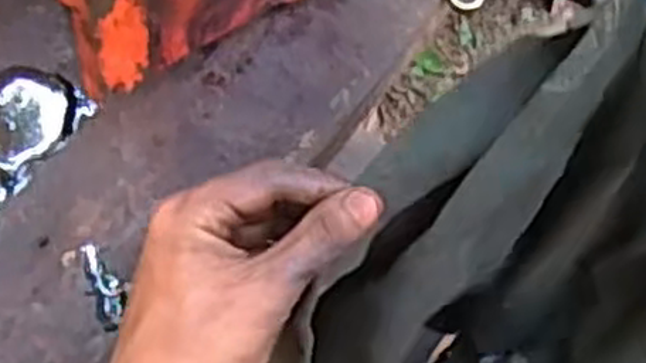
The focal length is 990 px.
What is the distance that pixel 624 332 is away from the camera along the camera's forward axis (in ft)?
1.709

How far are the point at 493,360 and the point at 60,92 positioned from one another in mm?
295

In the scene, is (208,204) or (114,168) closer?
(208,204)

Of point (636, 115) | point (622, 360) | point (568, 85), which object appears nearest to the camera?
point (568, 85)

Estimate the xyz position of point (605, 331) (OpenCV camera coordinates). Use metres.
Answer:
(0.152, 0.080, 0.529)

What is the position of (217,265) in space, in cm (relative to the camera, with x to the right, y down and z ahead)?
(-4.2, 3.3, 39.4)

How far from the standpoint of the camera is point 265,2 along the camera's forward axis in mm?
544

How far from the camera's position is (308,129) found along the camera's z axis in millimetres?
535

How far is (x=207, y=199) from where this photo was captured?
401 millimetres

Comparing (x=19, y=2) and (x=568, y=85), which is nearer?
(x=568, y=85)

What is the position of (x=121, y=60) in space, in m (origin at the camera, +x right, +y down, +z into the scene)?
(-0.096, -0.058, 0.475)

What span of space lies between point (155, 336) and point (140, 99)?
0.199m

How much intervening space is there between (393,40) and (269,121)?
86mm

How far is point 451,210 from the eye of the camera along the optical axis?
414mm

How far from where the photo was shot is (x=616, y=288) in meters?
0.525

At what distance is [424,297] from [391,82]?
0.511ft

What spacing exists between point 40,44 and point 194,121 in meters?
0.108

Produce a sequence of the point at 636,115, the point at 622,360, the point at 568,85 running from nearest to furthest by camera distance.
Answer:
the point at 568,85 → the point at 636,115 → the point at 622,360

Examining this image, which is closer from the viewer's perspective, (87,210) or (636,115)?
(636,115)

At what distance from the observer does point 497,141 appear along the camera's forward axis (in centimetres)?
39.6

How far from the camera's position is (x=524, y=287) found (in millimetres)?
548

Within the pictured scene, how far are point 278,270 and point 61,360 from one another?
0.154 meters

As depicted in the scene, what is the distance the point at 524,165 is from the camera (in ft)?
1.340
